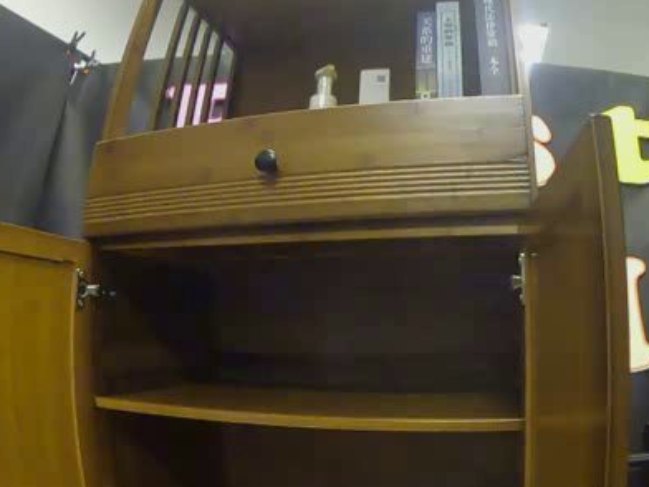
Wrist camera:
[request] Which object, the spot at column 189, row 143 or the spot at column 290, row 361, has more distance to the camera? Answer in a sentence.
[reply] Of the spot at column 189, row 143 and the spot at column 290, row 361, the one sitting further away is the spot at column 290, row 361.
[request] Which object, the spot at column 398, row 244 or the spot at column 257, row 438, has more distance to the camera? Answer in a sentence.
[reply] Of the spot at column 398, row 244 and the spot at column 257, row 438, the one sitting further away is the spot at column 257, row 438.
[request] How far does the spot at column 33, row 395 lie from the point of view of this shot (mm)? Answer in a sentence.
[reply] From the lens, the spot at column 33, row 395 is about 566 mm away.
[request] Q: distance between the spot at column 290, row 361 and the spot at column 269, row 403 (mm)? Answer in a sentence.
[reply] The spot at column 290, row 361 and the spot at column 269, row 403 sit about 279 mm from each other.
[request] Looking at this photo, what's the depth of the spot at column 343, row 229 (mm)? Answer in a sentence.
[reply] The spot at column 343, row 229 has a depth from the camera of 568 mm.
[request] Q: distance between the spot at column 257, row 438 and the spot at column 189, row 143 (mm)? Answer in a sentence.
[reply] From the spot at column 257, row 438 to the spot at column 189, row 143 it is 628 mm.
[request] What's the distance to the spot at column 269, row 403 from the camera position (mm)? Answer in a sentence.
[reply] The spot at column 269, row 403 is at a depth of 642 mm.
